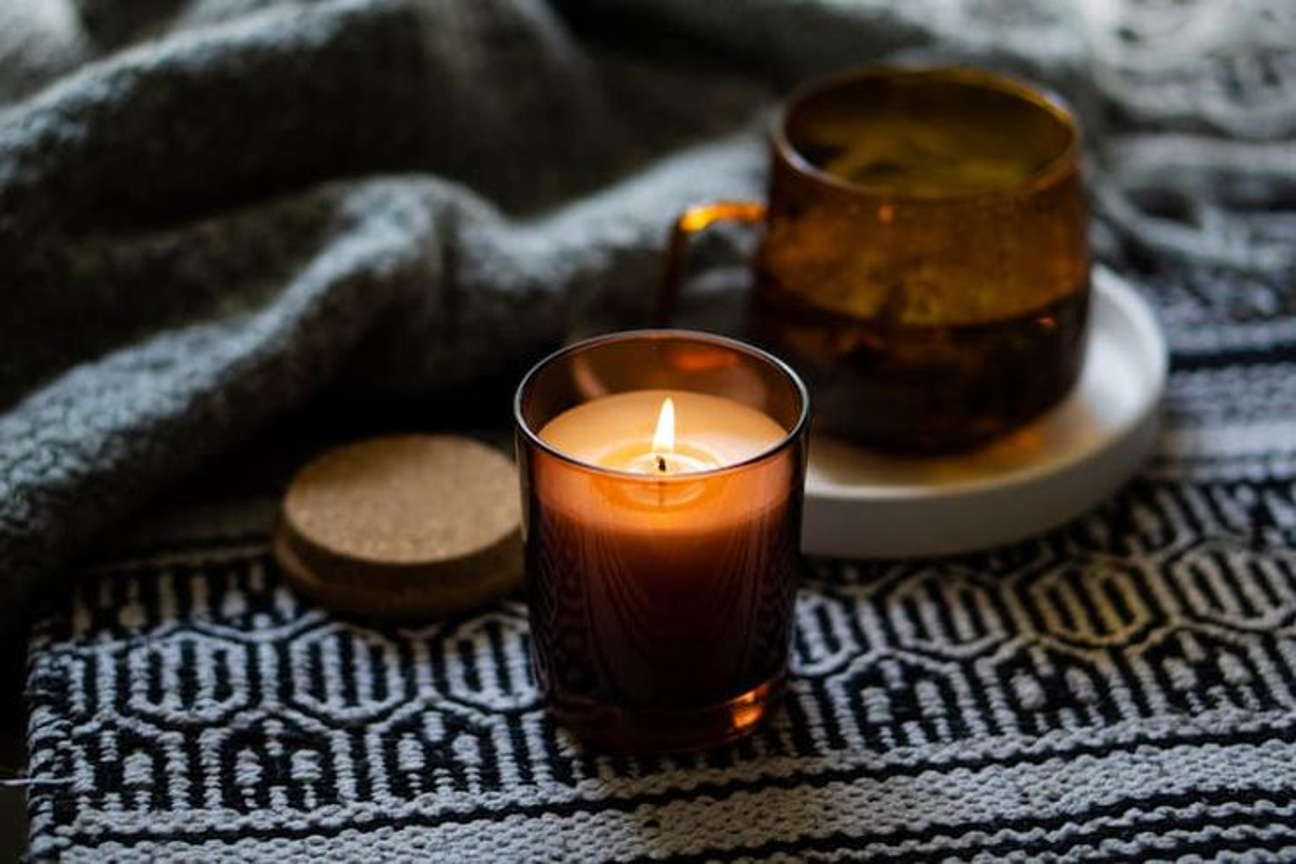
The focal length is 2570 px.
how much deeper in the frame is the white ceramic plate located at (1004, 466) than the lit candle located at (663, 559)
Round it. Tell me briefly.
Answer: Roughly 11 centimeters farther from the camera.
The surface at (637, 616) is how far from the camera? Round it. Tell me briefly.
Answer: Approximately 63 centimeters.
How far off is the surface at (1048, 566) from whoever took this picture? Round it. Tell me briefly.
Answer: Depth: 71 centimeters.
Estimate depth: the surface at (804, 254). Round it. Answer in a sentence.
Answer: I'd estimate 72 centimeters.
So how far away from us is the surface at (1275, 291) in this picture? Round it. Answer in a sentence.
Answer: It's roughly 82 centimeters from the lens.
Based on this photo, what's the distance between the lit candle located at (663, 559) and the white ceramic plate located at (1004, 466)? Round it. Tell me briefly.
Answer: About 15 centimeters.
